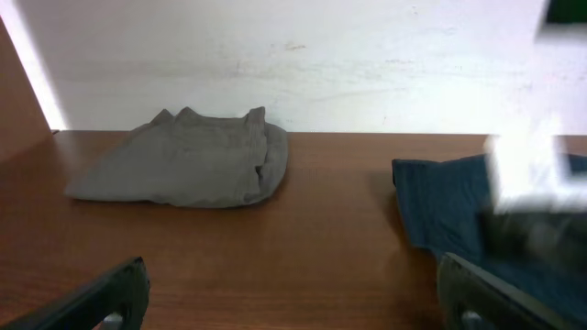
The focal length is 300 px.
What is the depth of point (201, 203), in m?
0.393
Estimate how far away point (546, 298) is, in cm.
26.4
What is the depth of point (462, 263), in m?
0.082
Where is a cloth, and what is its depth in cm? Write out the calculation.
Location: (194, 160)
Endpoints: (100, 159), (287, 157)
Apparent size = sqrt((287 - 100)^2 + (159 - 157)^2) = 187 px
True size: about 30.6 cm
Depth = focal length * true size / apparent size = 300 * 30.6 / 187 = 49.1 cm
